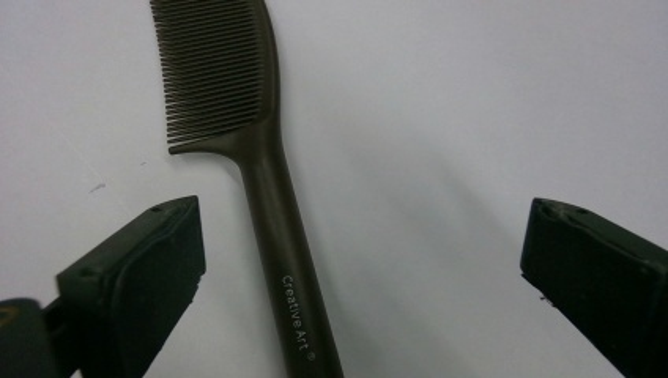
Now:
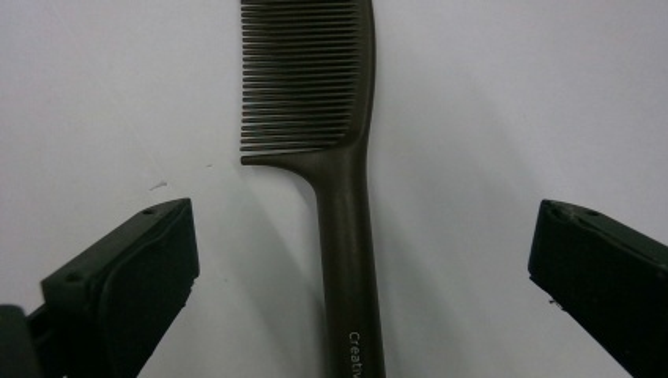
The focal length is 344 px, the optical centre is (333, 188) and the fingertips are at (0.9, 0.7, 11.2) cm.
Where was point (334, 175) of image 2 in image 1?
[252, 147]
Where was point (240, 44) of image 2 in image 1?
[157, 48]
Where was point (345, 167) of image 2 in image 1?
[261, 139]
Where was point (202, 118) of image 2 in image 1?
[131, 122]
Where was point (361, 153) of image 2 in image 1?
[274, 126]
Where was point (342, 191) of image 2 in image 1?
[259, 158]
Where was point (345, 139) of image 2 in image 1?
[259, 117]
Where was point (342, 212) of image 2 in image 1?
[263, 177]
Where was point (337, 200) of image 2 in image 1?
[257, 167]
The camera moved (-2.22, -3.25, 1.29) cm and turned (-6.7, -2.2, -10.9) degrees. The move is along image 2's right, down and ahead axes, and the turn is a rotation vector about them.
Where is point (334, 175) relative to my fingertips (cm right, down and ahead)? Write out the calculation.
Same point in image 1: (252, 147)
Lens distortion: small
Corrected for the turn = (252, 147) rotated by (6.7, 2.2, 10.9) degrees = (277, 92)
Parallax in y = 92 - 175 = -83 px
Pixels from centre = 92 - 188 = -96 px
Depth = (focal length × move down - pixels from centre × move ahead) / parallax = (344 × (-3.25) - (-96) × 1.29) / (-83) = (-1118 - (-123.84)) / (-83) = -994.16 / (-83) = 12.0 cm
Right of the camera = (x - centre x) × depth / focal length = (334 - 333) × 12.0 / 344 = 0.0 cm
Down from the camera = (y - centre y) × depth / focal length = (175 - 188) × 12.0 / 344 = -0.5 cm
From the fingertips = (right, down, depth) - fingertips = (0.0, -0.5, 12.0) - (0.9, 0.7, 11.2) = (-0.9, -1.2, 0.8) cm
Between the fingers? maybe
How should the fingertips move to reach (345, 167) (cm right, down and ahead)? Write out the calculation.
Same point in image 1: (261, 139)
Lens distortion: small
Corrected for the turn = (261, 139) rotated by (6.7, 2.2, 10.9) degrees = (288, 86)
Parallax in y = 86 - 167 = -81 px
Pixels from centre = 86 - 188 = -102 px
Depth = (focal length × move down - pixels from centre × move ahead) / parallax = (344 × (-3.25) - (-102) × 1.29) / (-81) = (-1118 - (-131.58)) / (-81) = -986.42 / (-81) = 12.2 cm
Right of the camera = (x - centre x) × depth / focal length = (345 - 333) × 12.2 / 344 = 0.4 cm
Down from the camera = (y - centre y) × depth / focal length = (167 - 188) × 12.2 / 344 = -0.7 cm
From the fingertips = (right, down, depth) - fingertips = (0.4, -0.7, 12.2) - (0.9, 0.7, 11.2) = (-0.5, -1.4, 1.0) cm
Between the fingers? maybe
